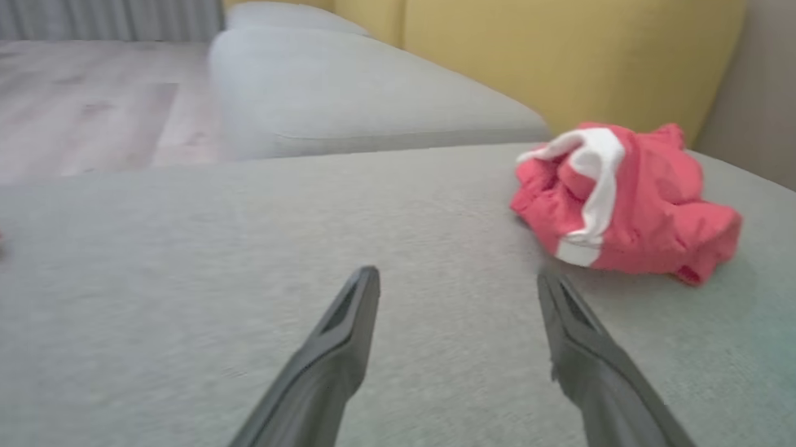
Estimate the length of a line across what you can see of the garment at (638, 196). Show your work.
Physical size ≈ 14.7 cm
Edges: (518, 176), (739, 214)
Apparent size = √((739 - 518)² + (214 - 176)²) = 224 px
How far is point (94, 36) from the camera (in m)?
2.624
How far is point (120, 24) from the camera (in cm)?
265.8
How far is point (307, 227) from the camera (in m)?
0.262
